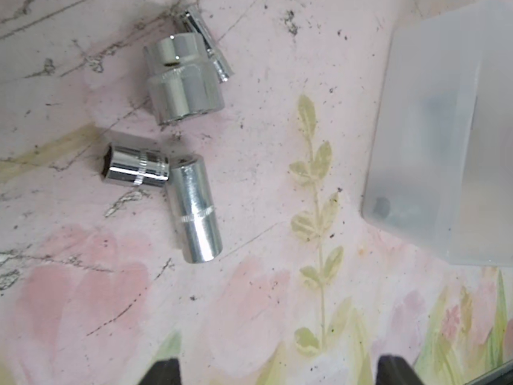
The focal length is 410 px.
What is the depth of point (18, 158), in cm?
16.2
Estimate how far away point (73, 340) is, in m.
0.18
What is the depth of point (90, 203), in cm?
17.9
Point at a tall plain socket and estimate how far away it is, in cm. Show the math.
Pixel: (187, 187)
Edge pixels: (180, 158), (204, 261)
Size in pixels = √((204 − 180)² + (261 − 158)²) = 106 px
Real size ≈ 4.8 cm
Depth = focal length × real size ÷ size in pixels = 410 × 4.8 ÷ 106 = 18.6 cm
